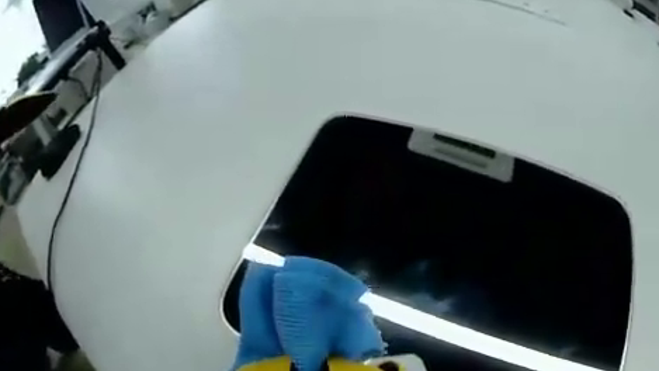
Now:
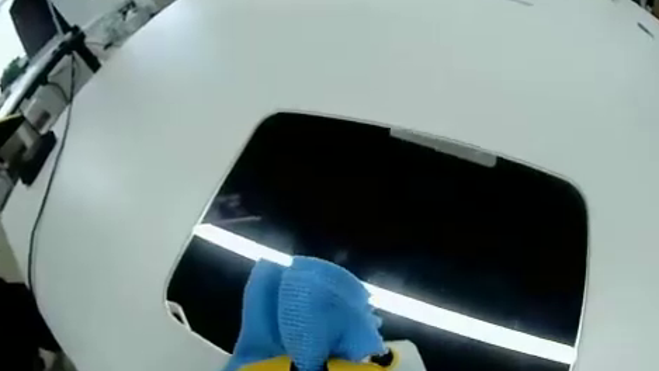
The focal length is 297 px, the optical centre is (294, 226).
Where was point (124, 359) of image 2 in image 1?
[157, 366]
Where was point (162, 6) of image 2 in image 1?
[183, 10]
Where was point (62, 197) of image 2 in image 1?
[85, 192]
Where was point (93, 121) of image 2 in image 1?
[120, 117]
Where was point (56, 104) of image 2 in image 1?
[75, 101]
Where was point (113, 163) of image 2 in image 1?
[145, 159]
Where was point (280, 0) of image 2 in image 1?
[316, 7]
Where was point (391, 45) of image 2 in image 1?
[435, 57]
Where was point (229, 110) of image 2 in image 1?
[275, 111]
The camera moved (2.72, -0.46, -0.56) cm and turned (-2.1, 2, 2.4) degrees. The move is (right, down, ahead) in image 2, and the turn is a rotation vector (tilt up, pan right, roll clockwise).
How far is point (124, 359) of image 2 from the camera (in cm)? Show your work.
Same point in image 1: (157, 366)
Lens distortion: too large to triangulate
Depth by eye ≈ 16.2 cm
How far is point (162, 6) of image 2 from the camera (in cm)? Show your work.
Same point in image 1: (183, 10)
Lens distortion: too large to triangulate
Depth by eye ≈ 326.1 cm
